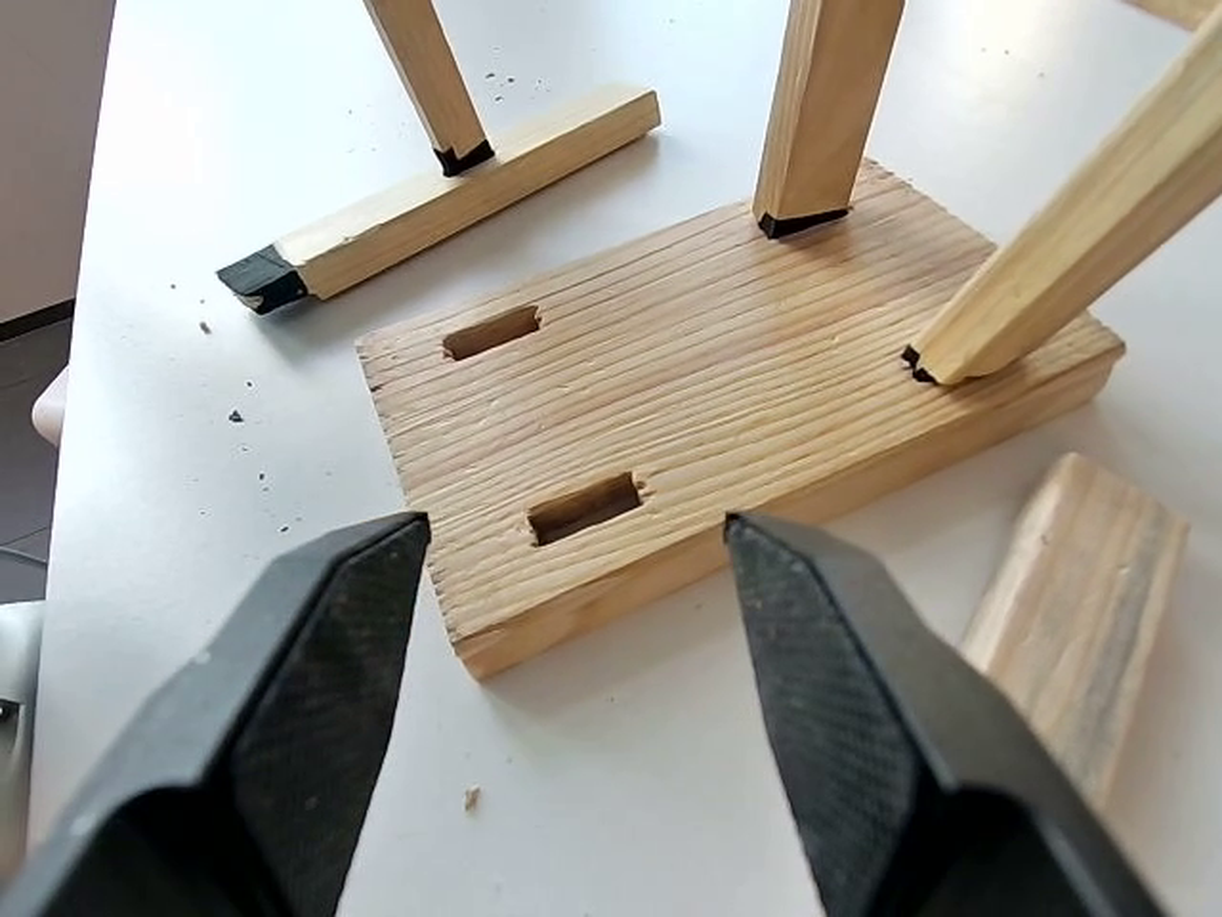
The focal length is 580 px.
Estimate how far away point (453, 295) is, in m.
0.269
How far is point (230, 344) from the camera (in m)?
0.264
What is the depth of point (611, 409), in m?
0.194
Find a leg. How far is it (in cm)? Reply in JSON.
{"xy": [837, 39], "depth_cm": 18.7}
